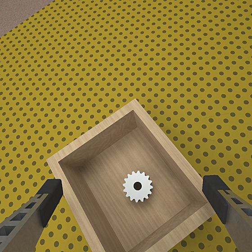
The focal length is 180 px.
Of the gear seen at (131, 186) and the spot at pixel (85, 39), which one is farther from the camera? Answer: spot at pixel (85, 39)
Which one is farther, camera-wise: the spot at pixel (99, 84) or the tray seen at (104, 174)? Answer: spot at pixel (99, 84)
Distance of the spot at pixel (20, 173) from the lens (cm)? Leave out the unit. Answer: 20.0
